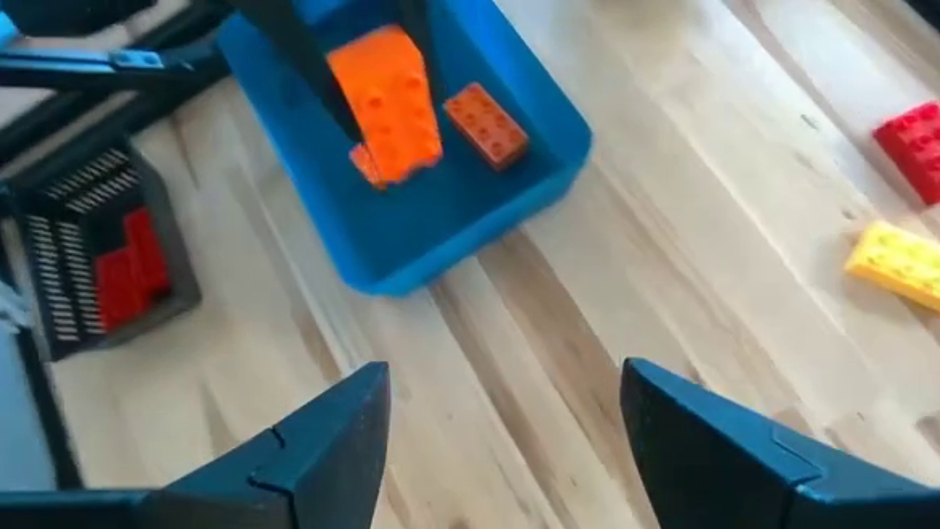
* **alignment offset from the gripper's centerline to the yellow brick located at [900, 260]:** Right 26 centimetres, down 4 centimetres
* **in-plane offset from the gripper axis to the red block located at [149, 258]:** Left 26 centimetres, down 6 centimetres
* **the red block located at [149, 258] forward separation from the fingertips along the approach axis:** 30 centimetres
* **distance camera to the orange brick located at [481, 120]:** 39 centimetres
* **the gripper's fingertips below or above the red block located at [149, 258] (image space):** Below
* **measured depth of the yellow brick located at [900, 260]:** 33 centimetres
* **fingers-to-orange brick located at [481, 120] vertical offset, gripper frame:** Up 4 centimetres
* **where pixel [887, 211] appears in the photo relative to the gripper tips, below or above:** Above
